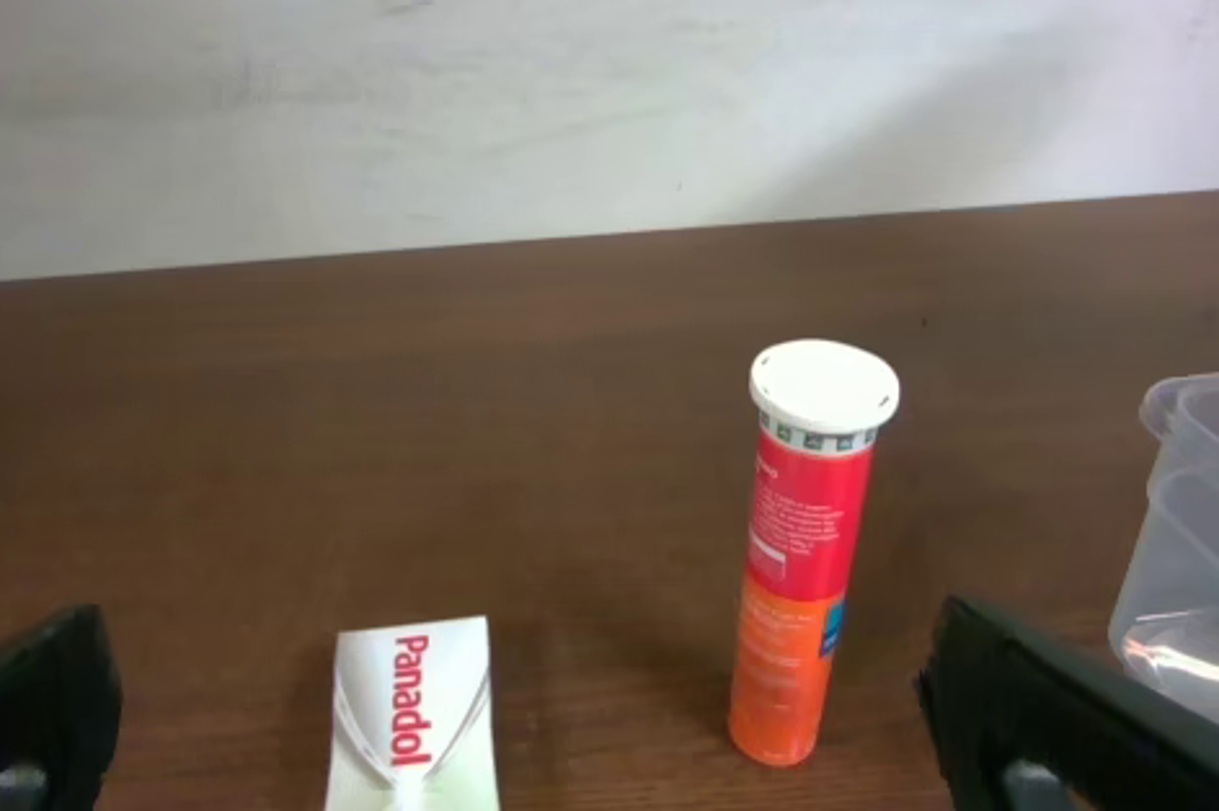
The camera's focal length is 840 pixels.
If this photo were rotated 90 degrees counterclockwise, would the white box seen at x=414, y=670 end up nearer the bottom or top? bottom
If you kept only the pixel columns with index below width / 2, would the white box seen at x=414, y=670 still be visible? yes
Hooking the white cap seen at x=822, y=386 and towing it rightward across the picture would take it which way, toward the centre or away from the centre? away from the centre
